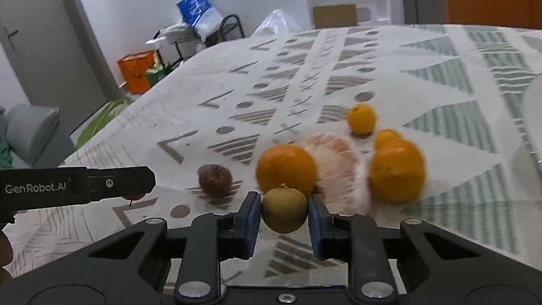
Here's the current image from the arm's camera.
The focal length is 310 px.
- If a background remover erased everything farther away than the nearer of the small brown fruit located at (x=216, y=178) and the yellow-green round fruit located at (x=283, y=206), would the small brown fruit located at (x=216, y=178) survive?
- No.
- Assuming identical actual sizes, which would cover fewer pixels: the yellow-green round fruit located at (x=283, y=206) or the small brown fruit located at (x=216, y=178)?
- The small brown fruit.
